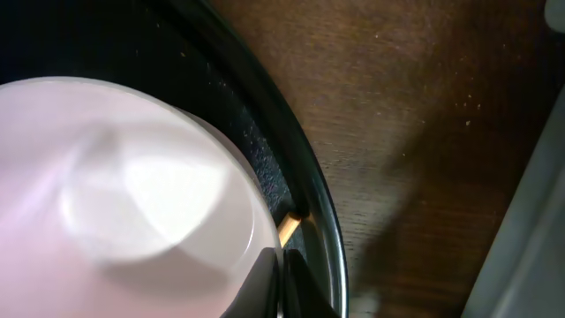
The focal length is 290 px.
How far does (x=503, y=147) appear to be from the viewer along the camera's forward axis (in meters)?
0.126

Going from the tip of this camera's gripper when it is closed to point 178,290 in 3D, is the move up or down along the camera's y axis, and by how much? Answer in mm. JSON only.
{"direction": "down", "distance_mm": 26}

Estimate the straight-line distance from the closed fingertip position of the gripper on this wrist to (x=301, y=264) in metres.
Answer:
0.018

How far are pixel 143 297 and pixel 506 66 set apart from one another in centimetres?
18.7

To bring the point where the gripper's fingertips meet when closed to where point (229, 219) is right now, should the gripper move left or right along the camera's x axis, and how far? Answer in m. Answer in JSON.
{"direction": "left", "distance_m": 0.022}

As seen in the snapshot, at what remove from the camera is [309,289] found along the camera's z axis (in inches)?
2.56

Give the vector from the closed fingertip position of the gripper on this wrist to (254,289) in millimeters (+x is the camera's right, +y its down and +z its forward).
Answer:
(-6, -5, -30)

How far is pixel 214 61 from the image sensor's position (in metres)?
0.117

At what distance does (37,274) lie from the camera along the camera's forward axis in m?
0.122

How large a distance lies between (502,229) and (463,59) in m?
0.081

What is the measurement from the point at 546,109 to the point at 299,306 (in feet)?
0.446

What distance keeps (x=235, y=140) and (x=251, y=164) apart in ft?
0.041

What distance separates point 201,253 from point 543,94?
0.538ft

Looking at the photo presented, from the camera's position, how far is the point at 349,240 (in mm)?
141

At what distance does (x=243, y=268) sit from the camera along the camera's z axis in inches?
5.01

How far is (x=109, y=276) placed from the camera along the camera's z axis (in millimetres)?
132

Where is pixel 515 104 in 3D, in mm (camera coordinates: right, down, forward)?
(101, -23, 121)

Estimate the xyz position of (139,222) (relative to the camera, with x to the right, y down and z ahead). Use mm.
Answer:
(-65, 29, 131)

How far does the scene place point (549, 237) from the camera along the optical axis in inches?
5.11

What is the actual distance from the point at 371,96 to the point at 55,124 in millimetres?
129

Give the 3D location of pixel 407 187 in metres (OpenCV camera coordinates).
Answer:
(0.059, 0.014, 0.133)

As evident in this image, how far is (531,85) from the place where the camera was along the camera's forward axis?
0.119 meters
